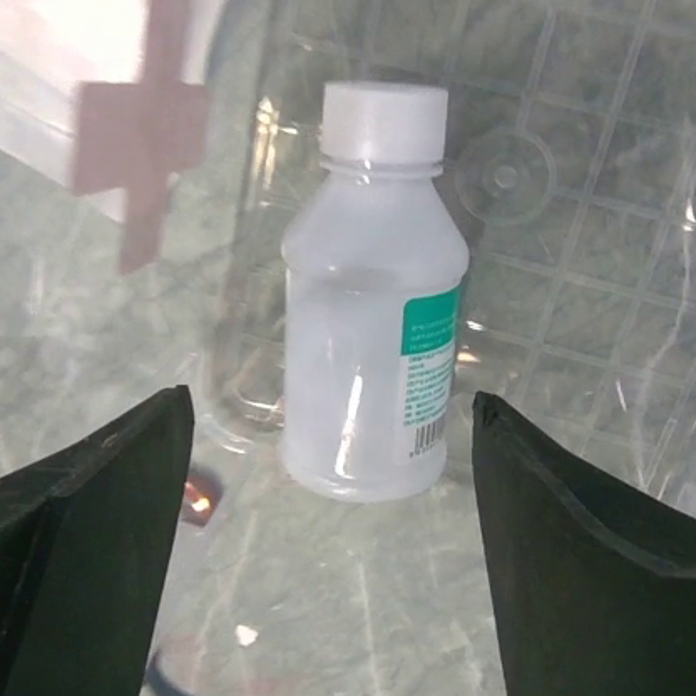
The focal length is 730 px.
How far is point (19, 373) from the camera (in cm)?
24.7
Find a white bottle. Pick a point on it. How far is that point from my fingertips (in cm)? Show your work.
Where the fingertips would meet: at (328, 406), depth ≈ 14.9 cm
White bottle: at (372, 337), depth ≈ 16.0 cm
Forward = object depth - fingertip depth = 16.0 - 14.9 = 1.1 cm
Right of the fingertips ≈ 0.9 cm
Down from the fingertips ≈ -1.4 cm
Straight-line distance = √(forward² + right² + down²) = √(1.1² + 0.9² + (-1.4)²) = 2.0 cm
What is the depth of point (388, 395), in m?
0.166
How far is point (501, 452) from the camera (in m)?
0.117
